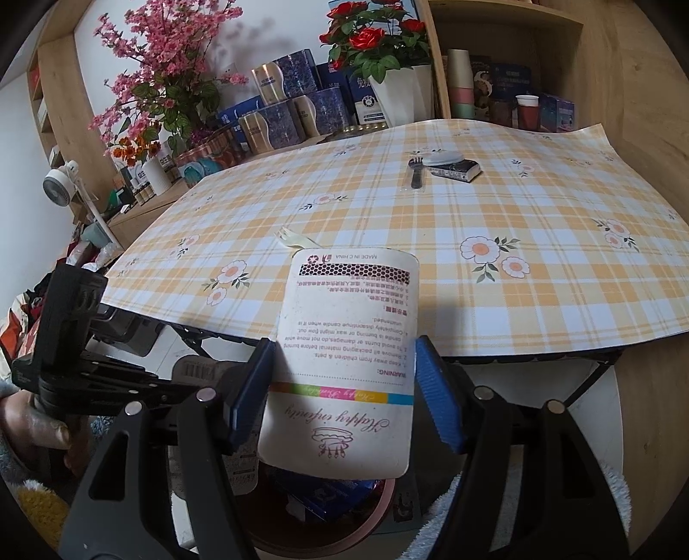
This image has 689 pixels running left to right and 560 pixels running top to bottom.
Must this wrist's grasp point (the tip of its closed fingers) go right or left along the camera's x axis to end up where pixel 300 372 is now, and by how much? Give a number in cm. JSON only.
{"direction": "left", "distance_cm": 2.0}

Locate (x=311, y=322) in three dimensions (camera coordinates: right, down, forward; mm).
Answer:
(-15, 20, 116)

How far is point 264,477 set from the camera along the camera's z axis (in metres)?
0.341

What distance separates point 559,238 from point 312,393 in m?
0.270

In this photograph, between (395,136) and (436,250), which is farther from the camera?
(395,136)

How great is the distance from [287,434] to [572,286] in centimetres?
23.4

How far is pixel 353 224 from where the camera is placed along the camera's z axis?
0.299 metres

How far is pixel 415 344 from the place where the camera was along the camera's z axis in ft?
0.370

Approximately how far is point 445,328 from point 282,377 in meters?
0.121

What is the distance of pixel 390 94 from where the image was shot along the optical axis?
0.528 meters

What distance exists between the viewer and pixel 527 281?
0.600 ft

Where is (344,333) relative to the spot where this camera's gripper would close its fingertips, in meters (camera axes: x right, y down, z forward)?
(-0.001, -0.013, -0.018)

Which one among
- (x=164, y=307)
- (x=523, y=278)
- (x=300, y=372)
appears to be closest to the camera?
(x=300, y=372)

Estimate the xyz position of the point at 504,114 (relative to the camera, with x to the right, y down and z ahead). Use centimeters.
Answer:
(42.1, -42.6, 50.9)

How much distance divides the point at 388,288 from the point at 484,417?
0.243 feet

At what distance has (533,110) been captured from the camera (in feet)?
1.447

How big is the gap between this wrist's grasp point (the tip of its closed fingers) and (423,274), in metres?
0.118

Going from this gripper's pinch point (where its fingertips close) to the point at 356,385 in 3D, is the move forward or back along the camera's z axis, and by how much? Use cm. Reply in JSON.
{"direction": "back", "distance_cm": 3.1}

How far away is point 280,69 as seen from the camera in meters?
0.659

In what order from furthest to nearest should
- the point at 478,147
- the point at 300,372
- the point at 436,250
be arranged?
the point at 478,147 > the point at 436,250 > the point at 300,372

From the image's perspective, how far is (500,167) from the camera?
1.101ft

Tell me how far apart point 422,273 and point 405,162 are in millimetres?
265

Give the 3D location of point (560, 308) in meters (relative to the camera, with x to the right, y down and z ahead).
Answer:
(0.167, 0.025, 0.155)

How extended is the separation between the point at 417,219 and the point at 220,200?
1.371ft

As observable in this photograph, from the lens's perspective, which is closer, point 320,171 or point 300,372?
point 300,372

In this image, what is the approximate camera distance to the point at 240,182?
0.558m
